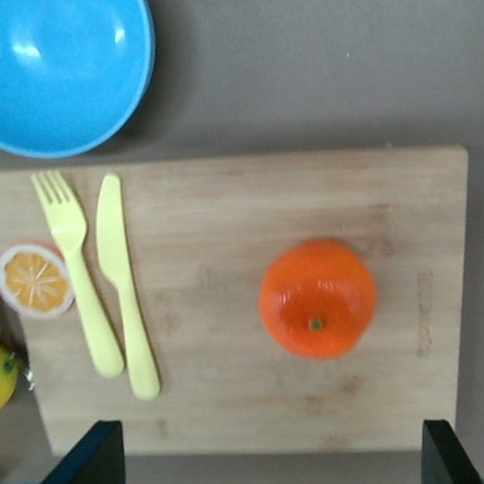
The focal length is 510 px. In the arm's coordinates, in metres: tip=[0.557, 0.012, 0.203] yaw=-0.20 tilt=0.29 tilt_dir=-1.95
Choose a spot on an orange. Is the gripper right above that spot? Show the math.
Orange: at (318, 296)
Spot straight below the gripper: (304, 227)
Error right in the picture ≈ 0.010 m
Error up in the picture ≈ -0.024 m
Picture right, in the arm's axes = (cos(yaw), sin(yaw)) = (cos(-0.20), sin(-0.20)) = (0.980, -0.199)
Picture up, in the arm's axes = (-sin(yaw), cos(yaw)) = (0.199, 0.980)
Move = error right × picture right + error up × picture up = 0.010 × (0.980, -0.199) + (-0.024) × (0.199, 0.980) = (0.005, -0.026) m
New position = tip + move = (0.557, 0.012) + (0.005, -0.026) = (0.562, -0.014) m
Length of the move = √(0.005² + (-0.026)²) = 0.026 m
Lined up (within 0.02 m)? 0.026 ≥ 0.02, so no
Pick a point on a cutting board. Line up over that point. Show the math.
Cutting board: at (211, 221)
Spot straight below the gripper: (304, 227)
Error right in the picture ≈ -0.063 m
Error up in the picture ≈ 0.005 m
Picture right, in the arm's axes = (cos(yaw), sin(yaw)) = (cos(-0.20), sin(-0.20)) = (0.980, -0.199)
Picture up, in the arm's axes = (-sin(yaw), cos(yaw)) = (0.199, 0.980)
Move = error right × picture right + error up × picture up = -0.063 × (0.980, -0.199) + 0.005 × (0.199, 0.980) = (-0.061, 0.017) m
New position = tip + move = (0.557, 0.012) + (-0.061, 0.017) = (0.496, 0.029) m
Length of the move = √((-0.061)² + 0.017²) = 0.063 m
Lined up before moving (within 0.02 m)? 0.063 ≥ 0.02, so no
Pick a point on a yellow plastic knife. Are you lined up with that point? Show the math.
Yellow plastic knife: at (111, 241)
Spot straight below the gripper: (304, 227)
Error right in the picture ≈ -0.132 m
Error up in the picture ≈ -0.007 m
Picture right, in the arm's axes = (cos(yaw), sin(yaw)) = (cos(-0.20), sin(-0.20)) = (0.980, -0.199)
Picture up, in the arm's axes = (-sin(yaw), cos(yaw)) = (0.199, 0.980)
Move = error right × picture right + error up × picture up = -0.132 × (0.980, -0.199) + (-0.007) × (0.199, 0.980) = (-0.131, 0.019) m
New position = tip + move = (0.557, 0.012) + (-0.131, 0.019) = (0.426, 0.031) m
Length of the move = √((-0.131)² + 0.019²) = 0.132 m
Lined up (within 0.02 m)? 0.132 ≥ 0.02, so no
